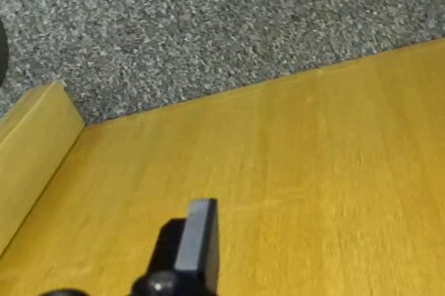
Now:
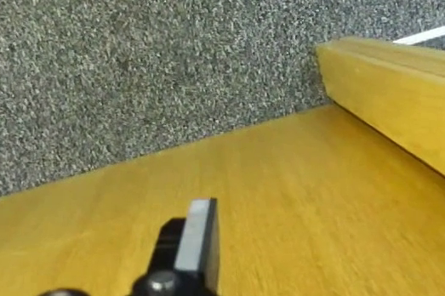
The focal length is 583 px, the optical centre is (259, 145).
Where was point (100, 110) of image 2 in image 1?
[244, 9]
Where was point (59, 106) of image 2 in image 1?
[199, 8]
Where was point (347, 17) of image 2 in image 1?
out of view
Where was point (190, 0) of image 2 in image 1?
out of view
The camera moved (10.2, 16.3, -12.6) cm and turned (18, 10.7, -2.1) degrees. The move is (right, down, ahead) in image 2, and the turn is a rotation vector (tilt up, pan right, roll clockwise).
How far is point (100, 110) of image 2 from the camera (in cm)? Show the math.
Same point in image 1: (244, 9)
Lens distortion: small
Without the rotation = (244, 9) rotated by (-18, -10.7, 2.1) degrees = (136, 192)
Disparity in y = 192 − 110 = 82 px
Pixels from centre = 192 − 145 = 47 px
Depth = (focal length × move down − pixels from centre × move ahead) ÷ disparity = (583 × 16.3 − 47 × (-12.6)) ÷ 82 = (9502.9 − (-592.2)) ÷ 82 = 10095.1 ÷ 82 = 123.1 cm
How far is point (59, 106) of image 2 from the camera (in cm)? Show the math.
Same point in image 1: (199, 8)
Lens distortion: small
Without the rotation = (199, 8) rotated by (-18, -10.7, 2.1) degrees = (89, 188)
Disparity in y = 188 − 106 = 82 px
Pixels from centre = 188 − 145 = 43 px
Depth = (focal length × move down − pixels from centre × move ahead) ÷ disparity = (583 × 16.3 − 43 × (-12.6)) ÷ 82 = (9502.9 − (-541.8)) ÷ 82 = 10044.7 ÷ 82 = 122.5 cm
